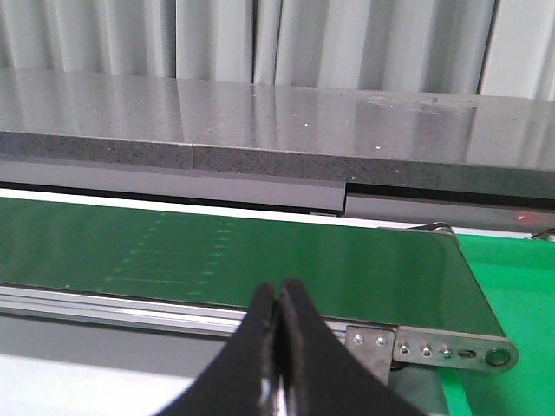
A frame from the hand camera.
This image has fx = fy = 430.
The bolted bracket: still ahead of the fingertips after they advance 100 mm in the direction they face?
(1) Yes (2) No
1
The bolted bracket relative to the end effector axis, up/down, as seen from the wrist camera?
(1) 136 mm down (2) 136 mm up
1
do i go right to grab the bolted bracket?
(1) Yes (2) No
1
